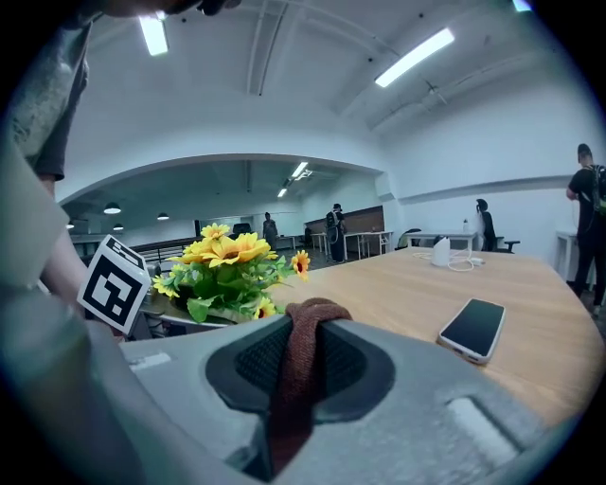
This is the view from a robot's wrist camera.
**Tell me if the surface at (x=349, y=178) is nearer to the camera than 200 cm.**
no

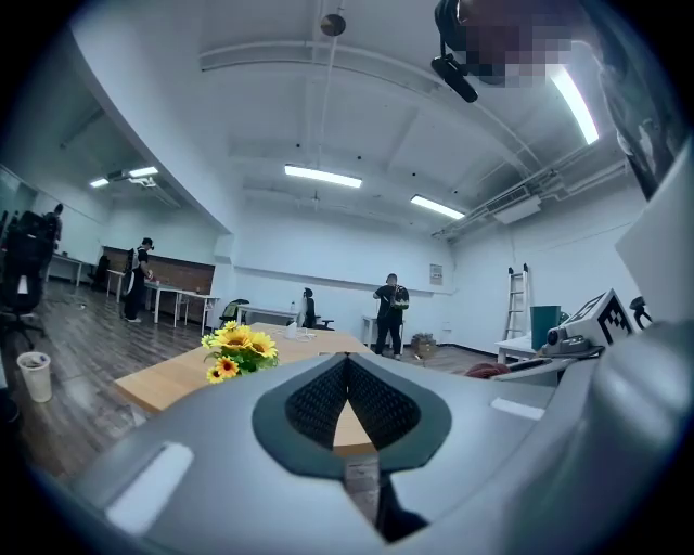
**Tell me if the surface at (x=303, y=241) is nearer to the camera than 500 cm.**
yes

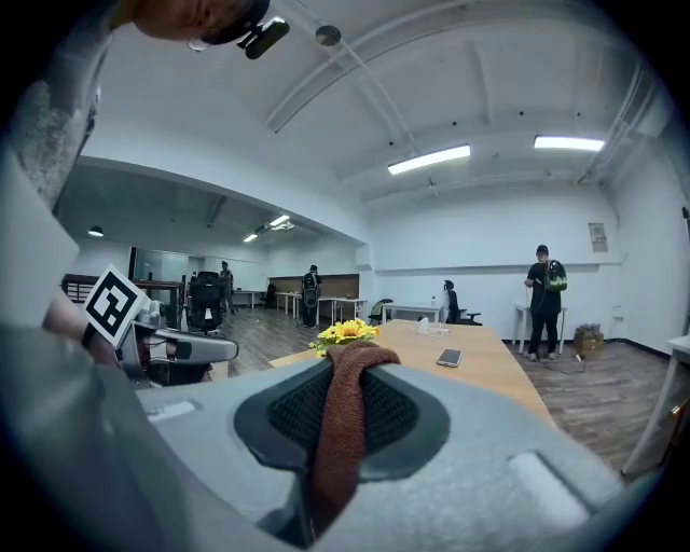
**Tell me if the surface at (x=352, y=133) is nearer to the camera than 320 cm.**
yes

